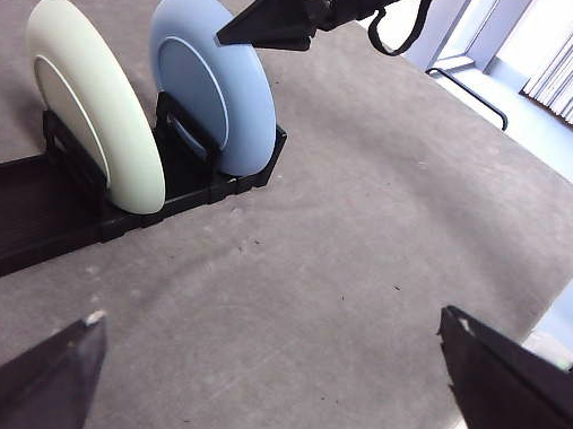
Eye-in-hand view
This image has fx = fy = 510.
Prompt: How far away does the spot at (311, 418) sit from the point where this was shot, in cm? Format: JSON
Response: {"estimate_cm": 43.1}

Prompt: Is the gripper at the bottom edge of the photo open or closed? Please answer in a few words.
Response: It is open.

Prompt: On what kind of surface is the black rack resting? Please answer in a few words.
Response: A greyish-brown tabletop.

Prompt: What's the range from the camera to the desk at (357, 225), in cm? Format: JSON
Response: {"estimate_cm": 63.5}

Prompt: More than 4.1 centimeters between the camera and the spot at (530, 423)? Format: JSON
Response: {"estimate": true}

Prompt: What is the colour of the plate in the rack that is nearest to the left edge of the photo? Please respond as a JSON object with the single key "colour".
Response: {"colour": "cream"}

